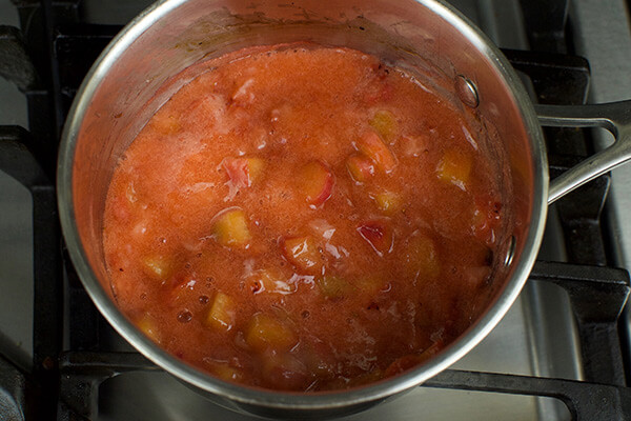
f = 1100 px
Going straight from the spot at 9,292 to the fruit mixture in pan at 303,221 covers 0.134 m.
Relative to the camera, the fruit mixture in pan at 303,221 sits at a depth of 0.458 m.
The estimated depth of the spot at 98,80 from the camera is 0.413 m.
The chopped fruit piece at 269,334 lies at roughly 0.436 m from the camera.
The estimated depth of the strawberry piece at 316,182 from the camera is 0.457 m.
